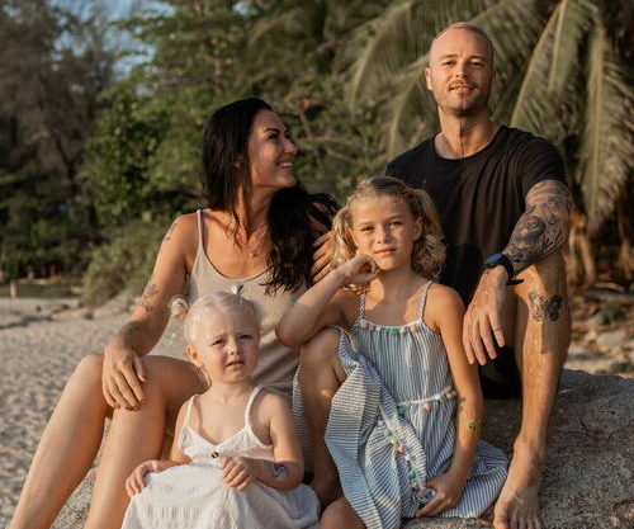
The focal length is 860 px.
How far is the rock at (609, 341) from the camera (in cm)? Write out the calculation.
Opposite edges: (596, 344), (627, 335)
True size ~ 40.8 cm
Size in pixels = sqrt((627 - 596)**2 + (344 - 335)**2) = 32 px
Distance = focal length * true size / size in pixels = 860 * 40.8 / 32 = 1096.5 cm
